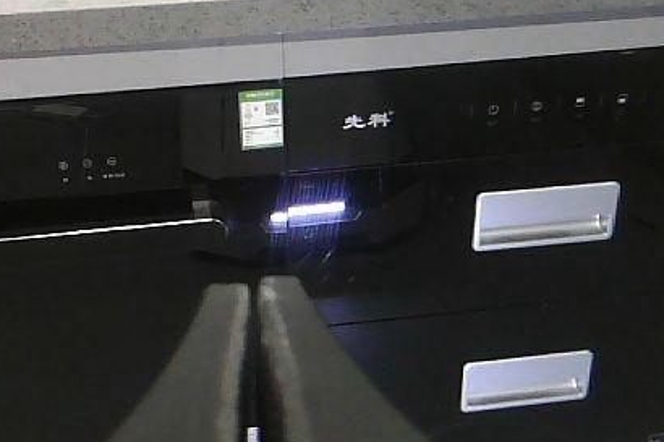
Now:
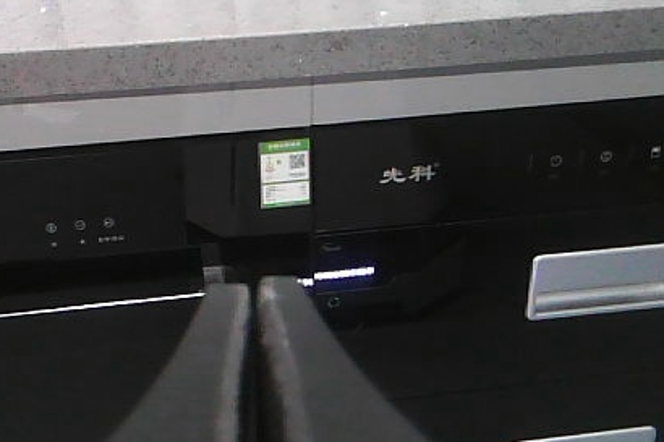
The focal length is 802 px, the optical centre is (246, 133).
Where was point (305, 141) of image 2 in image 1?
[278, 91]
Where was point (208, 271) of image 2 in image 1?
[196, 204]
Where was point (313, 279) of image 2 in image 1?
[287, 213]
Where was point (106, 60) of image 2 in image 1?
[109, 19]
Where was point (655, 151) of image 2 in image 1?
[579, 101]
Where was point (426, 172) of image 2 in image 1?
[382, 119]
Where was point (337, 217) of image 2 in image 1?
[307, 158]
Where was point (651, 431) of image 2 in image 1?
[588, 355]
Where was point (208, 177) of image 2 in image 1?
[196, 122]
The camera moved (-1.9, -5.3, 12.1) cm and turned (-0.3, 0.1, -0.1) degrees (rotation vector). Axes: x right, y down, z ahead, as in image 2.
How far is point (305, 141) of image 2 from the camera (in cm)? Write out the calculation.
Match in image 1: (278, 91)
Lens distortion: small
With the camera's turn undone = (278, 91) rotated by (0.3, -0.1, 0.1) degrees = (277, 87)
Shift in y = 87 − 141 = -54 px
Pixels from centre = 87 − 133 = -46 px
Depth = (focal length × move down − pixels from centre × move ahead) ÷ shift = (802 × (-5.3) − (-46) × 12.1) ÷ (-54) = (-4250.6 − (-556.6)) ÷ (-54) = -3694 ÷ (-54) = 68.4 cm
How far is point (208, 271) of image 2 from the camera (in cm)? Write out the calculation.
Match in image 1: (196, 204)
Lens distortion: small
With the camera's turn undone = (196, 204) rotated by (0.3, -0.1, 0.1) degrees = (194, 200)
Shift in y = 200 − 271 = -71 px
Pixels from centre = 200 − 133 = 67 px
Depth = (focal length × move down − pixels from centre × move ahead) ÷ shift = (802 × (-5.3) − 67 × 12.1) ÷ (-71) = (-4250.6 − 810.7) ÷ (-71) = -5061.3 ÷ (-71) = 71.3 cm
